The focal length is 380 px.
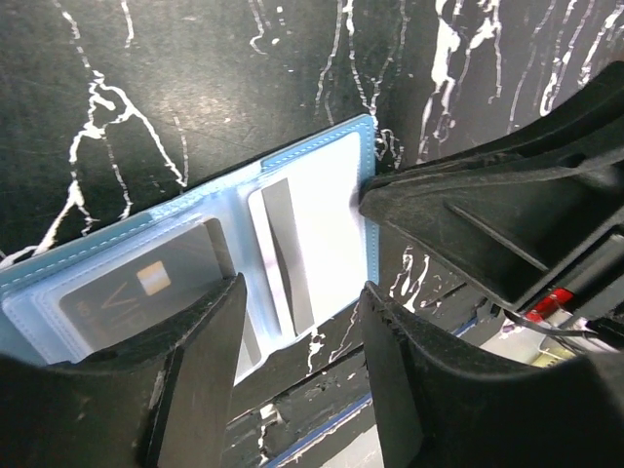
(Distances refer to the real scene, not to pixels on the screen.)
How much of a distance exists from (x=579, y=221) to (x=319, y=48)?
119mm

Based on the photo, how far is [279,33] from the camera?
0.407 feet

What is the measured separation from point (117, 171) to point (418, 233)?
121mm

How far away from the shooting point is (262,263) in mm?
164

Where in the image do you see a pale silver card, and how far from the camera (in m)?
(312, 229), 0.173 m

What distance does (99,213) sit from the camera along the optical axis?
115 millimetres

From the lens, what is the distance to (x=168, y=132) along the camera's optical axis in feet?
0.38

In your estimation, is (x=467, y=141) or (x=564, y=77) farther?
(x=564, y=77)

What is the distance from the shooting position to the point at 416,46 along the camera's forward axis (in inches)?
6.48

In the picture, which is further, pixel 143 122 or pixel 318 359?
pixel 318 359

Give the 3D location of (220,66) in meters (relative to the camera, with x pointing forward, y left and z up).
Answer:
(0.117, 0.026, 0.052)

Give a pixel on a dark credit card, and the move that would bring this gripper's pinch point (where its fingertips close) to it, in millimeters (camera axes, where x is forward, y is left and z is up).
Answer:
(147, 288), offset (-15, 54, 1)

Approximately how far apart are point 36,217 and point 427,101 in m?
0.17

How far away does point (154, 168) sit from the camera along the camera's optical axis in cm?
11.9

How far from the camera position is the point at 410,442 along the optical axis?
73mm

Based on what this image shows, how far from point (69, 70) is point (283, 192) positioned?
0.08 meters

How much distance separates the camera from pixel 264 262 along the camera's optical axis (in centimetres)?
16.5

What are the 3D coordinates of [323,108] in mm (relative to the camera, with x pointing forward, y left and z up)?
(149, -7, 50)
